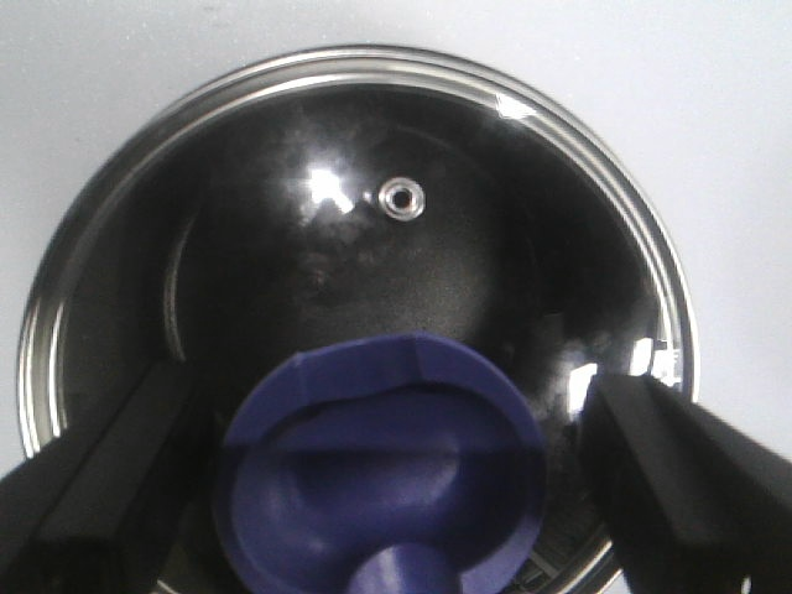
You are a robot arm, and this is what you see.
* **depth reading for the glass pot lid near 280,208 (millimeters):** 228
